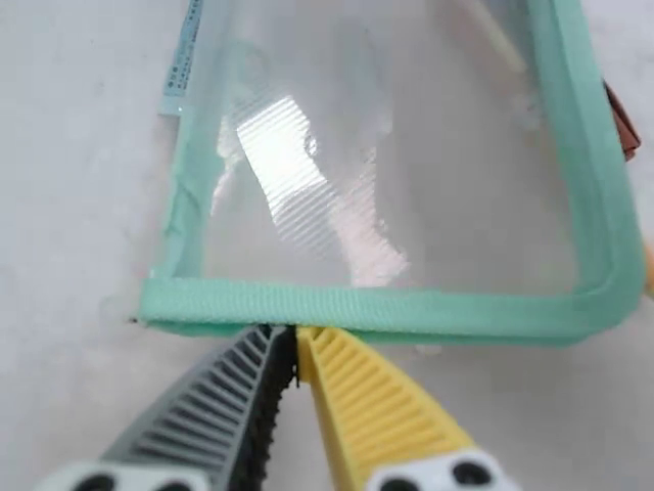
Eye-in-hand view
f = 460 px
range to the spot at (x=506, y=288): 0.16 m
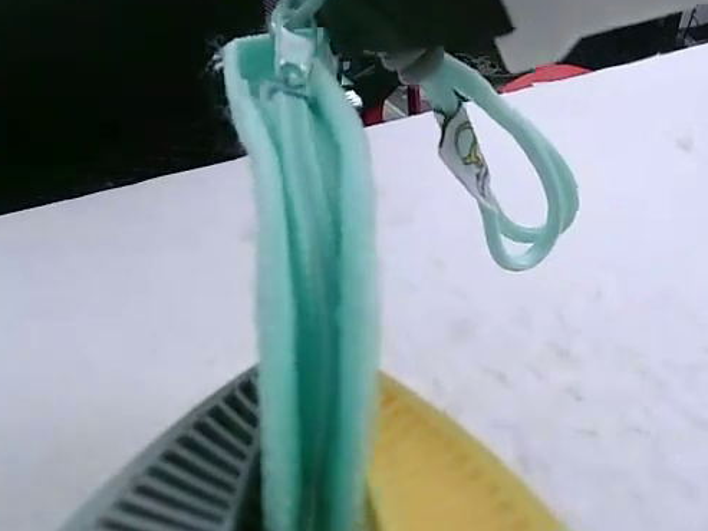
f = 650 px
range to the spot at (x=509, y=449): 0.32 m
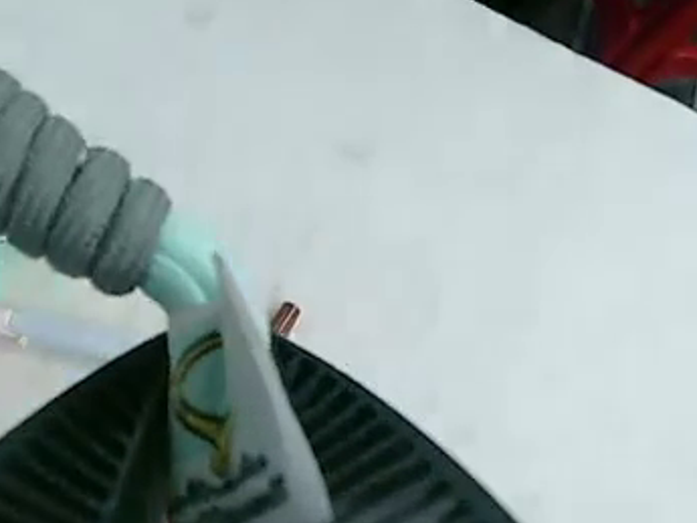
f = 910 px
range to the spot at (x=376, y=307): 0.42 m
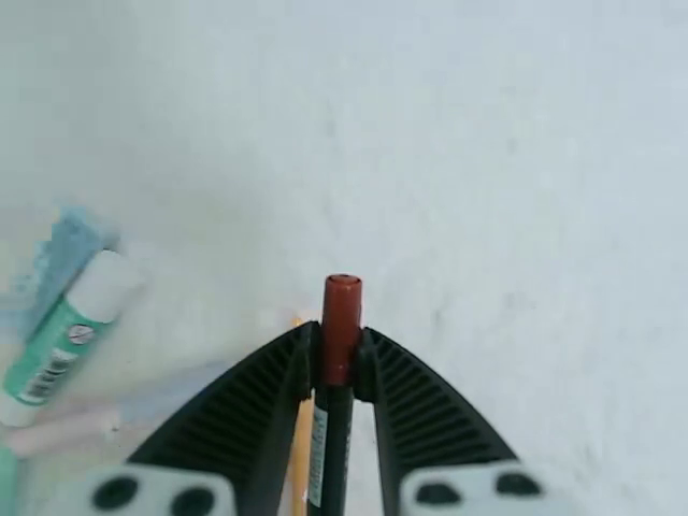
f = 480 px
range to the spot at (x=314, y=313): 0.20 m
